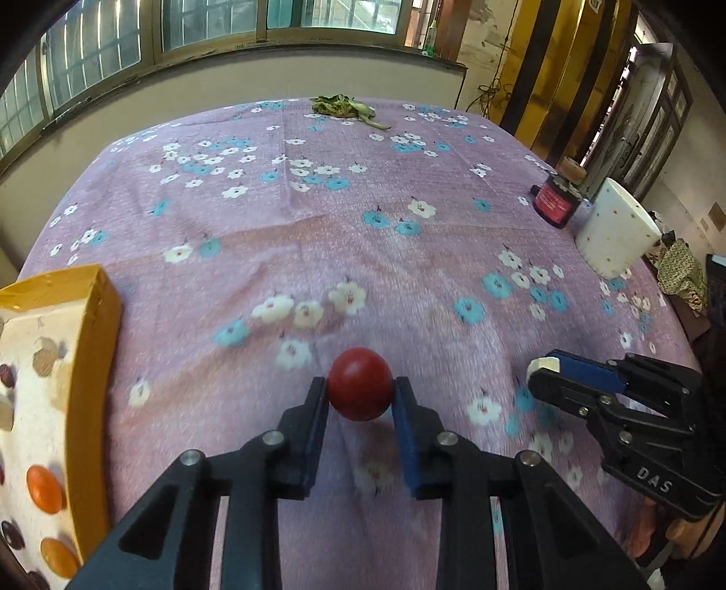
Q1. Estimate how far from the lens the red fruit at column 360, row 389 is. Reply in plain English.
A1. The distance from the camera to the red fruit at column 360, row 389 comes out to 10.6cm.

Q2. Seen from the camera, which is farther off, the floral tabletop at column 318, row 236 or pixel column 528, row 226? Reply in plain English.
A2. Between the floral tabletop at column 318, row 236 and pixel column 528, row 226, the greater distance from the camera belongs to pixel column 528, row 226.

Q3. Pixel column 140, row 223 is how far from the camera? Reply in plain English.
A3. The distance from the camera to pixel column 140, row 223 is 20.6cm.

